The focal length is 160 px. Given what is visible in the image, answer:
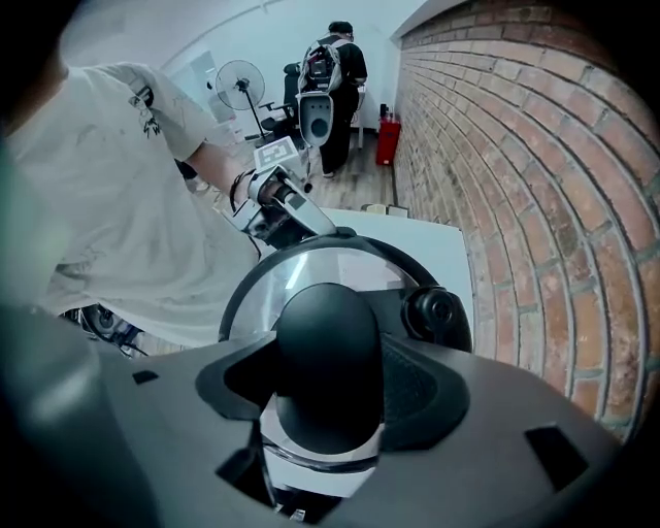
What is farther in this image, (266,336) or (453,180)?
(453,180)

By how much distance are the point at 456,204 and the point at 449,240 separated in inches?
6.58

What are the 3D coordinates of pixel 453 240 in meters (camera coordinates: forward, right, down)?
(0.394, 0.368, -0.054)

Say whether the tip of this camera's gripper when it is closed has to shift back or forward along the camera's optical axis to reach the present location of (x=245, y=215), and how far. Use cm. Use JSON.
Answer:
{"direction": "forward", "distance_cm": 9.6}

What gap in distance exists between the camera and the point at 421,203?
2.529ft

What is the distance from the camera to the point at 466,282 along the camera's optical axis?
1.115ft

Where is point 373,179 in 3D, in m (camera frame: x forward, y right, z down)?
(1.598, 0.490, -0.878)

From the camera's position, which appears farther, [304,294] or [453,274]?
[453,274]

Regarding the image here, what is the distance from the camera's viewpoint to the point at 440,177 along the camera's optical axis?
1.799 feet

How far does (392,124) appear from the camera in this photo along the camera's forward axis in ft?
3.95

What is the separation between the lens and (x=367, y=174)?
164.3 cm

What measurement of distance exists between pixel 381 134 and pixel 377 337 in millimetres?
1924

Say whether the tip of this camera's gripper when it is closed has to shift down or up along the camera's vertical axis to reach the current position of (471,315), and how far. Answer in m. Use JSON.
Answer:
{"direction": "down", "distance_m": 0.090}

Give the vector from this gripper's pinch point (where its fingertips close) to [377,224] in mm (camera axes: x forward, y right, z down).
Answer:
(329, 146, -153)

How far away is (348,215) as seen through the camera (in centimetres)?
45.9

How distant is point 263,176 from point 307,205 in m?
0.07

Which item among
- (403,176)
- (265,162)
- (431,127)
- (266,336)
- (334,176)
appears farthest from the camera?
(334,176)

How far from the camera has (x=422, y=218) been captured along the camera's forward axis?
2.445 ft

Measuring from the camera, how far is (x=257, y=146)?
219.0cm

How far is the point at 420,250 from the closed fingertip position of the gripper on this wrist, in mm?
388

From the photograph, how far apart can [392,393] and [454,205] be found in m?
0.61

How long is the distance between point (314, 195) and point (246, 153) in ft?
5.68

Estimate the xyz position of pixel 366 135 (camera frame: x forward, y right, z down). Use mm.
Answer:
(2093, 591, -1977)

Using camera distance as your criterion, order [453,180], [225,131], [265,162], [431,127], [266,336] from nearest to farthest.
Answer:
[266,336]
[265,162]
[453,180]
[431,127]
[225,131]

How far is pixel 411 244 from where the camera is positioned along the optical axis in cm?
39.9

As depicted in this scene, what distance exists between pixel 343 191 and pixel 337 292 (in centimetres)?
163.3
